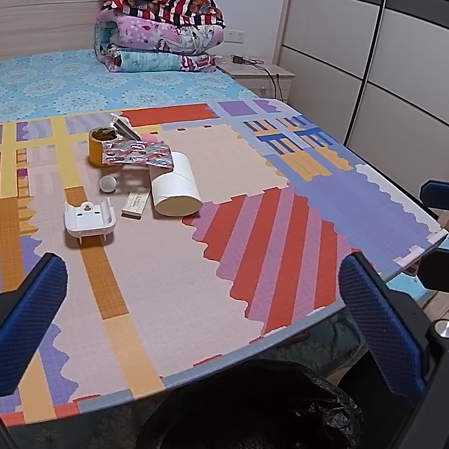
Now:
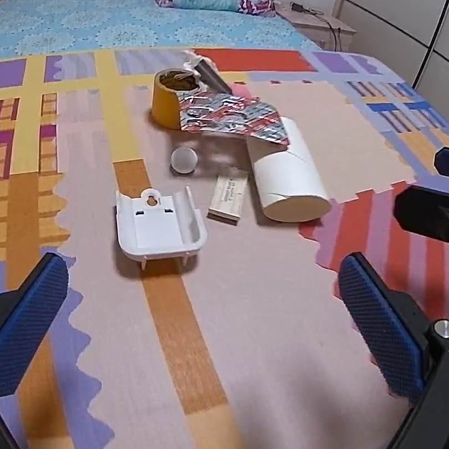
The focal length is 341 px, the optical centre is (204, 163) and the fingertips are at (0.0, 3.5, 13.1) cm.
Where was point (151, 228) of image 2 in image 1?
[86, 221]
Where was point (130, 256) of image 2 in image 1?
[71, 234]
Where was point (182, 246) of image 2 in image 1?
[101, 226]
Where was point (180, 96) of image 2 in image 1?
[103, 144]
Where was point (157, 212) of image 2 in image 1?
[90, 213]
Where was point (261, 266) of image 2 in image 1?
[154, 240]
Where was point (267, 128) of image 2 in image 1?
[158, 159]
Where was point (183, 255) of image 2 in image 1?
[102, 232]
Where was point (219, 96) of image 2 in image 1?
[129, 142]
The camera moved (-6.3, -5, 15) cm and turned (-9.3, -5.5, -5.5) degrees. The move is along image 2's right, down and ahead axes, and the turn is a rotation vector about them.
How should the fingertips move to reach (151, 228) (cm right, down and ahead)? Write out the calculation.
Same point in image 1: (86, 221)
Lens distortion: small
With the camera's turn undone = (86, 221) rotated by (9.3, 5.5, 5.5) degrees = (121, 155)
Disparity in y = 155 - 228 = -73 px
Pixels from centre = 155 - 163 = -8 px
Depth = (focal length · move down - pixels from centre · move ahead) / disparity = (341 · (-5) - (-8) · 15) / (-73) = (-1705 - (-120)) / (-73) = -1585 / (-73) = 21.7 cm
Right of the camera = (x - centre x) · depth / focal length = (151 - 204) · 21.7 / 341 = -3.4 cm
Down from the camera = (y - centre y) · depth / focal length = (228 - 163) · 21.7 / 341 = 4.1 cm
Offset = (right, down, depth) - fingertips = (-3.4, 4.1, 21.7) - (0.0, 3.5, 13.1) = (-3.4, 0.6, 8.6) cm
If I closed now, would that point be between the fingertips? no
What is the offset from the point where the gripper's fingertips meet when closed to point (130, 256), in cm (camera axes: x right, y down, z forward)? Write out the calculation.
Same point in image 1: (71, 234)
Lens distortion: significant, but it mostly cancels in the depth
With the camera's turn undone = (71, 234) rotated by (9.3, 5.5, 5.5) degrees = (106, 166)
Disparity in y = 166 - 256 = -90 px
Pixels from centre = 166 - 163 = 3 px
Depth = (focal length · move down - pixels from centre · move ahead) / disparity = (341 · (-5) - 3 · 15) / (-90) = (-1705 - 45) / (-90) = -1750 / (-90) = 19.4 cm
Right of the camera ≈ -4.4 cm
Down from the camera ≈ 5.5 cm
Offset = (right, down, depth) - fingertips = (-4.4, 5.5, 19.4) - (0.0, 3.5, 13.1) = (-4.4, 2.0, 6.3) cm
If I closed now, would that point be between the fingertips? no
